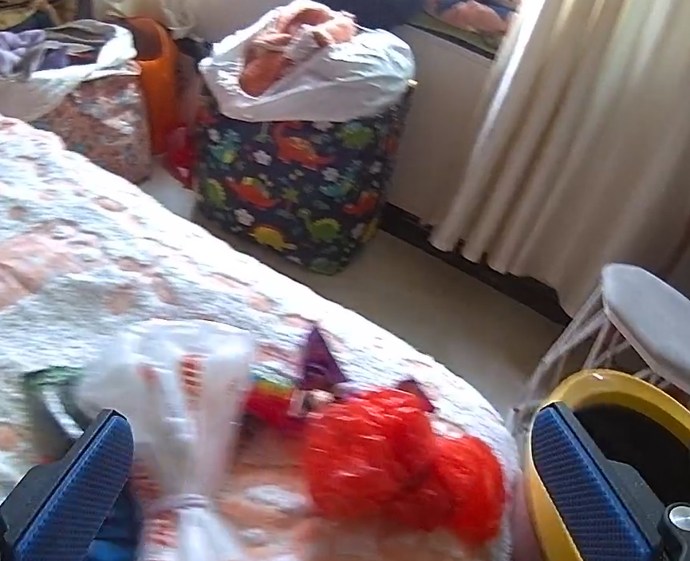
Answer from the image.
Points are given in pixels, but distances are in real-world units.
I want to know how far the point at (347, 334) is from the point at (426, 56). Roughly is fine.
1177 mm
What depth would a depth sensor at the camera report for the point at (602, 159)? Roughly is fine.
1171 mm
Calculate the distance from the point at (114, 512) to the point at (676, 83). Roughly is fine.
1359 mm
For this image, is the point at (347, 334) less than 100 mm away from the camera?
Nope
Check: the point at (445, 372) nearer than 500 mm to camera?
Yep
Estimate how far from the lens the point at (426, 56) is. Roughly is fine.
1288 mm
